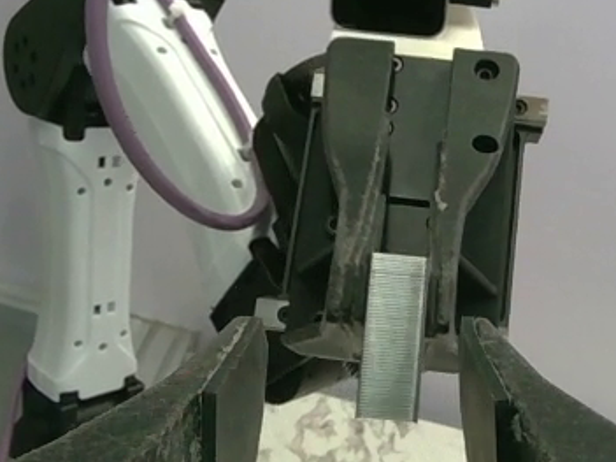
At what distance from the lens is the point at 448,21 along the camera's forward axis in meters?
0.276

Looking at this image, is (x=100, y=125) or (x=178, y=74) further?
(x=100, y=125)

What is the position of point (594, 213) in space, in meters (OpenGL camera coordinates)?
(0.309, 0.019, -0.793)

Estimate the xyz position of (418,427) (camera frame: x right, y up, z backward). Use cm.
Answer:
(12.6, -22.2, -85.3)

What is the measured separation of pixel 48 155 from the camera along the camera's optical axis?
1.641 feet

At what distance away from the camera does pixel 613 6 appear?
706 millimetres

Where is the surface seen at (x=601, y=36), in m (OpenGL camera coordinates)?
(0.287, 0.191, -0.718)

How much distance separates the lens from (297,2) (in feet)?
2.429

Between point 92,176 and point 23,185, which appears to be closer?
point 92,176

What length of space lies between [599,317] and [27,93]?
0.644 m

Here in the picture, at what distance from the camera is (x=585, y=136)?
760mm

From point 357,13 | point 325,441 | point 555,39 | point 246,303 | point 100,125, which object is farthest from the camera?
point 325,441

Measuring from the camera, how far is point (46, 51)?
18.11 inches

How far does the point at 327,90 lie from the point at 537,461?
170 millimetres

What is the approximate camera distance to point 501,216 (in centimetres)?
23.2

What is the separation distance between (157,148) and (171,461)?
350mm

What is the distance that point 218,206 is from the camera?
392mm

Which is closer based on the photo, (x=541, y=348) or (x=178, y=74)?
(x=178, y=74)

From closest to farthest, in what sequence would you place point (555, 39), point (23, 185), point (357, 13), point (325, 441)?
point (357, 13) < point (555, 39) < point (325, 441) < point (23, 185)

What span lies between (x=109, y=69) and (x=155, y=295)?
51.4 cm

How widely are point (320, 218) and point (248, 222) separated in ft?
0.464

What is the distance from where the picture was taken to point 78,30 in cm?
43.8

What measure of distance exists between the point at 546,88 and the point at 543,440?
717mm
